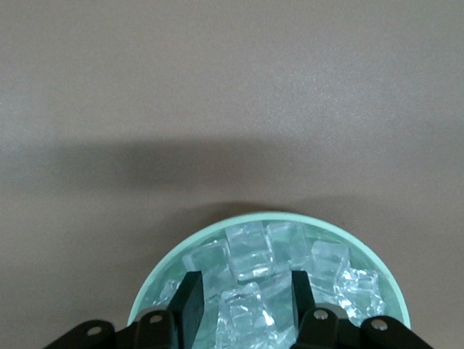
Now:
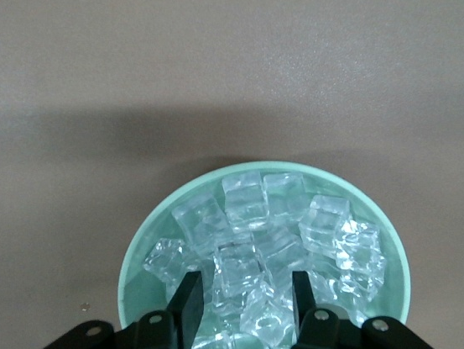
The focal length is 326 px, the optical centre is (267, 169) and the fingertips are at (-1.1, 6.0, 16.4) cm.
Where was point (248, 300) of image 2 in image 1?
[251, 348]
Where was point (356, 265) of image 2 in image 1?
[358, 312]
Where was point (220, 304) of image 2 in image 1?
out of view
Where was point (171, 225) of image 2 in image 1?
[178, 271]
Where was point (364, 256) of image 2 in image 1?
[364, 302]
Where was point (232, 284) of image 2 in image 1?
[236, 331]
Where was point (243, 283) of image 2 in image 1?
[246, 330]
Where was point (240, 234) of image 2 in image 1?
[245, 281]
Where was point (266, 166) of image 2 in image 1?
[269, 217]
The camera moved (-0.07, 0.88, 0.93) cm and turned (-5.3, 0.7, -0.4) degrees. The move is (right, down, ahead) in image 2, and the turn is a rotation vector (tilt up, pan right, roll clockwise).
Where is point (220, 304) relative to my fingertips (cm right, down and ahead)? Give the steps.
In image 1: out of view, so can't triangulate
Depth ≈ 17.2 cm
Right of the camera = (x - centre x) × depth / focal length = (220 - 267) × 17.2 / 326 = -2.5 cm
Down from the camera = (y - centre y) × depth / focal length = (304 - 169) × 17.2 / 326 = 7.1 cm
Offset = (right, down, depth) - fingertips = (-2.5, 7.1, 17.2) - (-1.1, 6.0, 16.4) = (-1.4, 1.1, 0.8) cm
Between the fingers? maybe
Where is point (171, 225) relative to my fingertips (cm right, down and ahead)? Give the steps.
In image 1: (178, 271)
Lens distortion: small, but the shift is too small to rely on once the turn is undone
Depth ≈ 15.9 cm
Right of the camera = (x - centre x) × depth / focal length = (171 - 267) × 15.9 / 326 = -4.7 cm
Down from the camera = (y - centre y) × depth / focal length = (225 - 169) × 15.9 / 326 = 2.7 cm
Offset = (right, down, depth) - fingertips = (-4.7, 2.7, 15.9) - (-1.1, 6.0, 16.4) = (-3.6, -3.3, -0.5) cm
Between the fingers? no
